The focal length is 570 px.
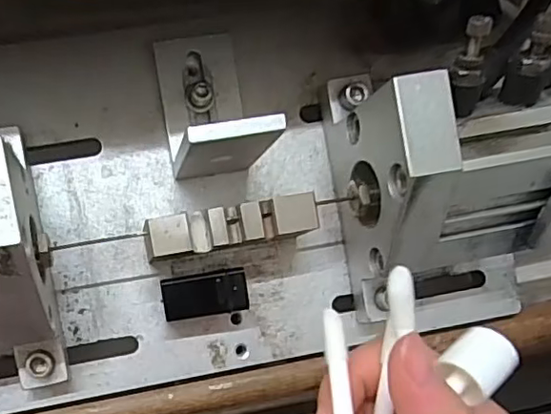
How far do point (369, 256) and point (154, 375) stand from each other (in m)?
0.108

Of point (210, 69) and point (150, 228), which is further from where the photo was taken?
point (210, 69)

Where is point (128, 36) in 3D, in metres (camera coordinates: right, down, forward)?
(-0.070, -0.077, 0.276)

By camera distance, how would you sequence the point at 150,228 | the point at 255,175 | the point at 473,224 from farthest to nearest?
the point at 255,175, the point at 473,224, the point at 150,228

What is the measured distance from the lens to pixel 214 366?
10.00 inches

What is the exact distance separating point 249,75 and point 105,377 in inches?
6.03

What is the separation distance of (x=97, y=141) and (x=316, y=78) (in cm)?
10.6

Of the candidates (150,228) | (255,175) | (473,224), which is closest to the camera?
(150,228)

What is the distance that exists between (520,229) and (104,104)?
18.5cm

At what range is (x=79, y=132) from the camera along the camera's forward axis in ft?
0.837

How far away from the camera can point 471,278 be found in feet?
0.964

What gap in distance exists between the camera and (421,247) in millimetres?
237

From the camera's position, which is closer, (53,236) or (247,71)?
(53,236)

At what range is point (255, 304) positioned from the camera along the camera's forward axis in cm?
26.4

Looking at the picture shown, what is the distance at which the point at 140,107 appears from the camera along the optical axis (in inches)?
10.38

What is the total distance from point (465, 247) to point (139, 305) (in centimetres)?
14.0

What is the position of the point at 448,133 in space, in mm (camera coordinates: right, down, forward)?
(58, -23, 222)

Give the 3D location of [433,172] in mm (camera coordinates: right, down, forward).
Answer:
(53, -10, 218)

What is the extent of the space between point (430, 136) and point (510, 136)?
4.0 cm

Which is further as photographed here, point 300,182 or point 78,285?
point 300,182

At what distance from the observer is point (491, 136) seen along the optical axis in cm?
24.0

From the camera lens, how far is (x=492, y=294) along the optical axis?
11.61 inches

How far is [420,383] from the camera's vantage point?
16.2 centimetres
